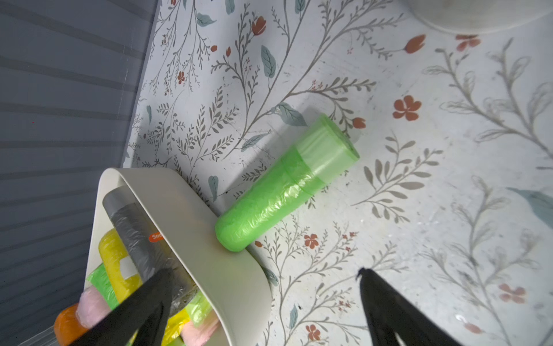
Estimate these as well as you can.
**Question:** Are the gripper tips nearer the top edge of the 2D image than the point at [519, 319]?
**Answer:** yes

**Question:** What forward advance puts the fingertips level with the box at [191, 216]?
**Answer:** 10.7 cm

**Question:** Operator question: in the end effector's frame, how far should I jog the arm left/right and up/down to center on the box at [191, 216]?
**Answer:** left 8.5 cm, down 5.1 cm

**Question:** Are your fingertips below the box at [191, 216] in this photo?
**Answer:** yes

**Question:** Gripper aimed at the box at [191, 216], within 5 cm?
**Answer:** no

